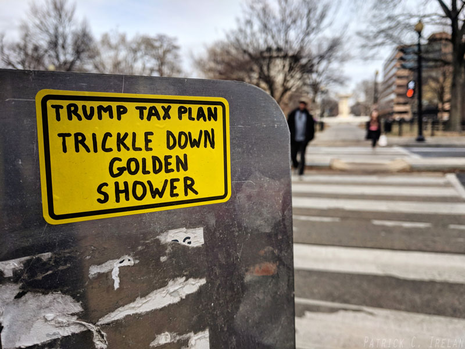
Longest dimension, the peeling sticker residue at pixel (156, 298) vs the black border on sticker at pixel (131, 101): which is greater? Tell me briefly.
Looks like the black border on sticker.
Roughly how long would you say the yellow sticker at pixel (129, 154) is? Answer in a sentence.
I'd guess 14.5 centimetres.
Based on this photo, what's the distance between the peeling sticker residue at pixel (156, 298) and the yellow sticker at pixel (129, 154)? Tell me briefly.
Close to 11.6 centimetres.
